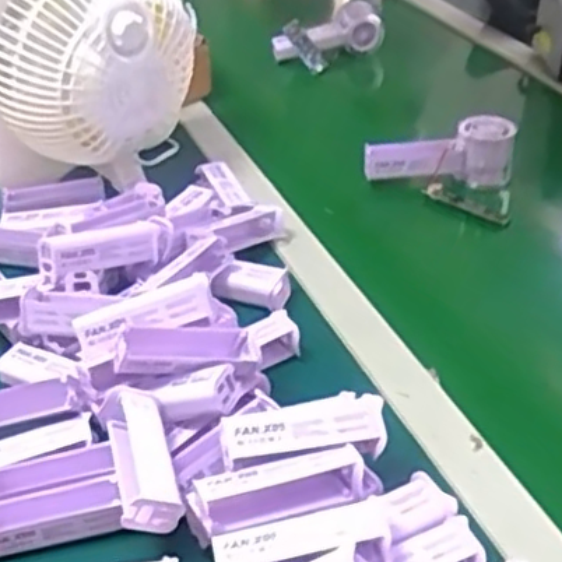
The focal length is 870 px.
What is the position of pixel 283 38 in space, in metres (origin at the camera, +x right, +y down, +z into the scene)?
(0.002, -0.329, 1.198)

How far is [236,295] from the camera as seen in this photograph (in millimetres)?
738

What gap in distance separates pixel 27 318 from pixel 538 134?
772 mm

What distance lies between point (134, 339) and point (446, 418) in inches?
8.99

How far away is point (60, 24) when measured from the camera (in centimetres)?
78.8

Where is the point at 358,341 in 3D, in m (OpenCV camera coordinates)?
(0.062, 0.049, 0.707)

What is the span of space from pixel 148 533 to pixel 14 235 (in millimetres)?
387

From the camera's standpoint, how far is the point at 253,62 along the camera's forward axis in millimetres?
1834

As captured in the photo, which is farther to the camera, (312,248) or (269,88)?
(269,88)

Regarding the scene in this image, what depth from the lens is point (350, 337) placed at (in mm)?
714

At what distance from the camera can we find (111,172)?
901 millimetres

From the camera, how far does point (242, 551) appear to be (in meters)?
0.483

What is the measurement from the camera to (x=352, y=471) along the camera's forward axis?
1.723 feet

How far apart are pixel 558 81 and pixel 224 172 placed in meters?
0.461

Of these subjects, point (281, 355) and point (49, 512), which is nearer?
point (49, 512)

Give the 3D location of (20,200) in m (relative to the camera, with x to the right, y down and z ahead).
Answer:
(-0.257, -0.079, 0.853)

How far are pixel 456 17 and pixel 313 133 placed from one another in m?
0.593

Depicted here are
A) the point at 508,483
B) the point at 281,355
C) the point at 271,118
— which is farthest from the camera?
the point at 271,118

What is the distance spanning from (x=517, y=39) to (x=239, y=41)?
2.447 feet

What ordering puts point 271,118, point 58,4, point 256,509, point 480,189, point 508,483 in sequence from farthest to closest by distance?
1. point 271,118
2. point 480,189
3. point 58,4
4. point 508,483
5. point 256,509

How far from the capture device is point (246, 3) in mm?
1750

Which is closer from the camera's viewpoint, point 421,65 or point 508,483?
point 508,483

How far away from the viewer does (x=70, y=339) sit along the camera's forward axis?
66.5 centimetres
